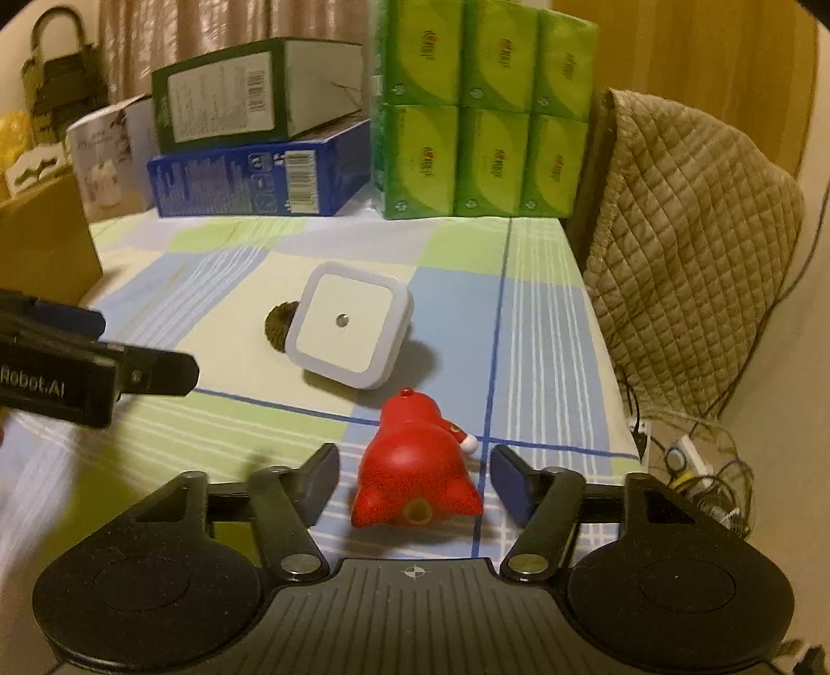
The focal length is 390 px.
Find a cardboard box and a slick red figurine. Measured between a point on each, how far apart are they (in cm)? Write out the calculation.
Cardboard box: at (272, 90), depth ~ 31.8 cm
Slick red figurine: at (413, 479), depth ~ 13.1 cm
Gap in the image plane ~ 36.0 cm
Depth gap = 31.8 - 13.1 = 18.7 cm
Straight-line distance = sqrt(gap in the image plane**2 + depth gap**2) = sqrt(36.0**2 + 18.7**2) = 40.6 cm
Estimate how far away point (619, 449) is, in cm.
19.7
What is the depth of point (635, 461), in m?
0.192
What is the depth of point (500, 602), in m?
0.049
